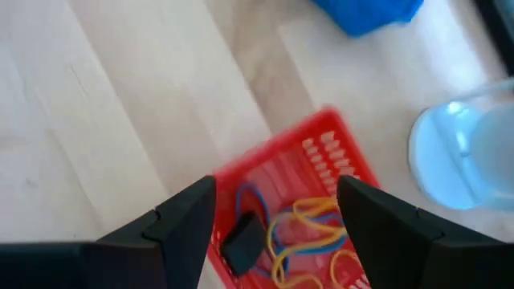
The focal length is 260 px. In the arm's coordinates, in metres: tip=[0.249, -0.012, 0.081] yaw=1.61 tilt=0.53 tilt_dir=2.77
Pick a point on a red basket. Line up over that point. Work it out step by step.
Red basket: at (322, 173)
Where the gripper would land: (240, 182)
Gap right in the image ≈ 0.065 m
Gap up in the image ≈ 0.006 m
Image right, in the arm's axes = (cos(yaw), sin(yaw)) = (cos(1.61), sin(1.61)) = (-0.039, 0.999)
Image up, in the arm's axes = (-sin(yaw), cos(yaw)) = (-0.999, -0.039)
Move = gap right × image right + gap up × image up = 0.065 × (-0.039, 0.999) + 0.006 × (-0.999, -0.039) = (-0.009, 0.065) m
New position = tip + move = (0.249, -0.012) + (-0.009, 0.065) = (0.240, 0.053) m
Distance to move = √((-0.009)² + 0.065²) = 0.066 m
Lined up to begin with (within 0.02 m)? 0.066 ≥ 0.02, so no
